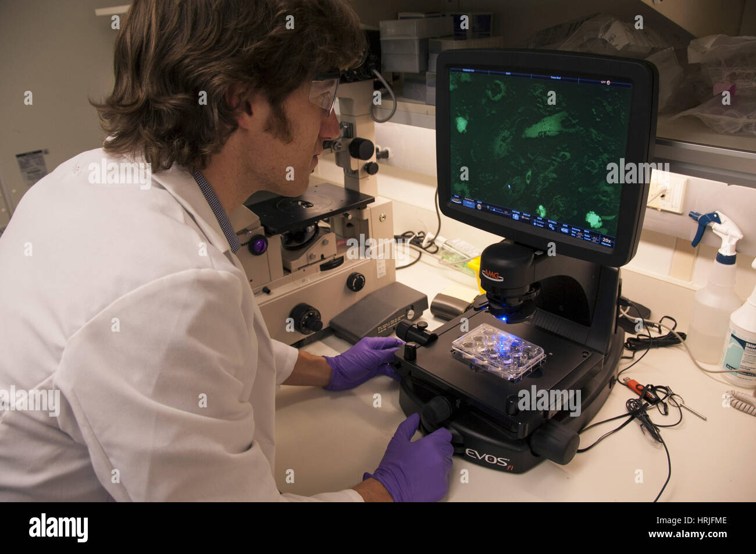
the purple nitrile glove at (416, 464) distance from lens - 0.945 m.
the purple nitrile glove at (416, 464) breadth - 0.096 m.
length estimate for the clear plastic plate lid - 0.135 m.
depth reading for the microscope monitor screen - 0.931 m.
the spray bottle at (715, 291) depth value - 1.116 m.
